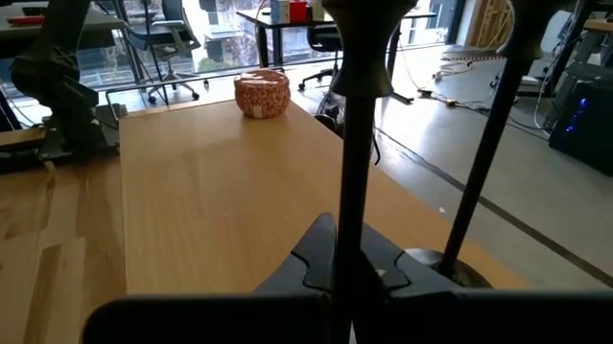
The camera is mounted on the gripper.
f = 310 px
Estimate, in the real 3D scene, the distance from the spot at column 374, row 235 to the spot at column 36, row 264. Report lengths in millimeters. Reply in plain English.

It's about 434 mm.

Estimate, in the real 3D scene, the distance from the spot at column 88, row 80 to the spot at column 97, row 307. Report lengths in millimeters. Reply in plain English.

It's about 3636 mm.

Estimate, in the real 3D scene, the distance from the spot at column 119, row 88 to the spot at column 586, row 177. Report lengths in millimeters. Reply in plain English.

It's about 3940 mm.

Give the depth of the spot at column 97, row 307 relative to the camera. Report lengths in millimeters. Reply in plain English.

314 mm, roughly.

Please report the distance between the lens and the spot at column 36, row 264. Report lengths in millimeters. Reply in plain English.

Around 356 mm.

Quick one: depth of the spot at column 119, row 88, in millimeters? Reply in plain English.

3105 mm.

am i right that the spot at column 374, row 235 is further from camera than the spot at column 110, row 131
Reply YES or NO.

NO

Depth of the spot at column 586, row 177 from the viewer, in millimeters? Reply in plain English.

The camera is 1929 mm from the spot at column 586, row 177.

